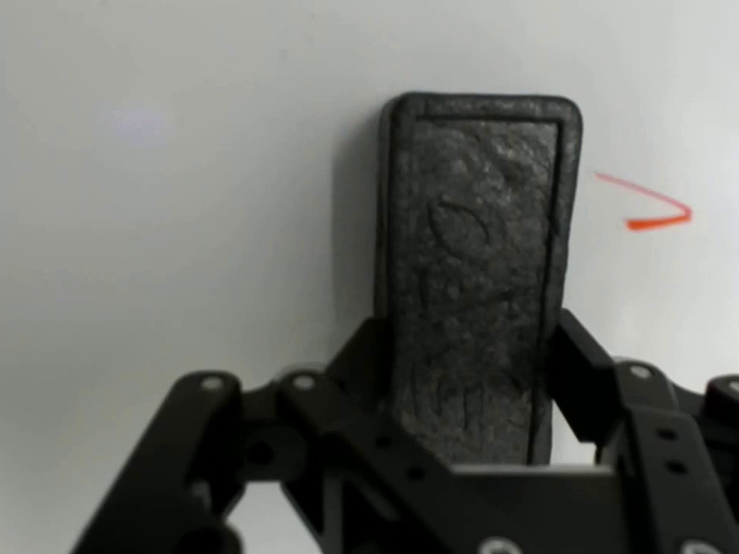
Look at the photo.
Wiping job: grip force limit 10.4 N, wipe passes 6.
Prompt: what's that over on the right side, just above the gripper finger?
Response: a red hooked pen stroke

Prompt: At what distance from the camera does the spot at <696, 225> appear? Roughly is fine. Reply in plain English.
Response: Approximately 7 in.

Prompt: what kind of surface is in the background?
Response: It's a smooth, plain white surface, like a whiteboard.

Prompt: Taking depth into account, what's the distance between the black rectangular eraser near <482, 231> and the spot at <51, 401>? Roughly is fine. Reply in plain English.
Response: Roughly 6 in in a straight line.

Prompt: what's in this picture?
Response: A black gripper is holding a dark rectangular block with a raised rim in front of a plain white surface that has a short red mark on it.

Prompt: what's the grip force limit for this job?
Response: 10.4 N

